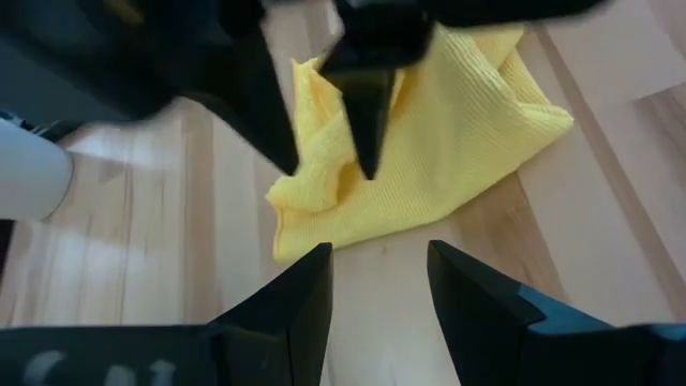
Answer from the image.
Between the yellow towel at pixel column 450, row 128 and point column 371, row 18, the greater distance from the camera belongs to the yellow towel at pixel column 450, row 128.
